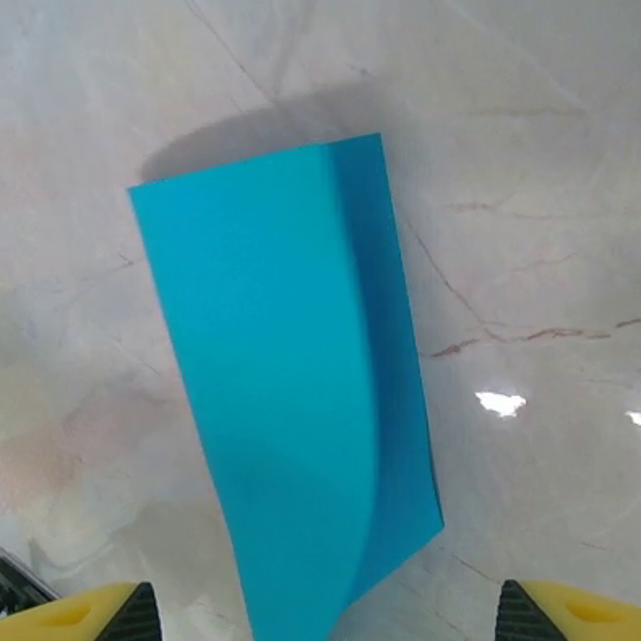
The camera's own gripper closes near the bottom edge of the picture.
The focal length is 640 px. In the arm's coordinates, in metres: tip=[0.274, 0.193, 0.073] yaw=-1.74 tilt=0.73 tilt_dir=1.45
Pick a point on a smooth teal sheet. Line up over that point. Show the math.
Smooth teal sheet: at (276, 250)
Where the gripper would land: (528, 429)
Offset right in the image ≈ -0.061 m
Offset up in the image ≈ 0.030 m
Image right, in the arm's axes = (cos(yaw), sin(yaw)) = (cos(-1.74), sin(-1.74)) = (-0.168, -0.986)
Image up, in the arm's axes = (-sin(yaw), cos(yaw)) = (0.986, -0.168)
Move = offset right × image right + offset up × image up = -0.061 × (-0.168, -0.986) + 0.030 × (0.986, -0.168) = (0.040, 0.055) m
New position = tip + move = (0.274, 0.193) + (0.040, 0.055) = (0.314, 0.248) m
Length of the move = √(0.040² + 0.055²) = 0.068 m
Lined up already (within 0.02 m)? 0.068 ≥ 0.02, so no
